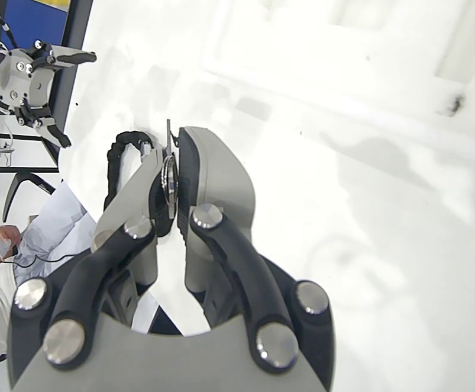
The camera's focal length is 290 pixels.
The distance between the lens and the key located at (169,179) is 11.0 cm.
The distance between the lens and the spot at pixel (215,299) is 9.0 cm.
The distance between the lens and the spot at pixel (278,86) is 29.0 cm.
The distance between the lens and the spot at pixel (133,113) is 48.5 cm.
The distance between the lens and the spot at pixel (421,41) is 22.7 cm.
